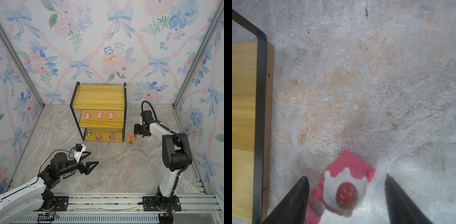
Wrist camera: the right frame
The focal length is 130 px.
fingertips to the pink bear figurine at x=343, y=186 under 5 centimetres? yes
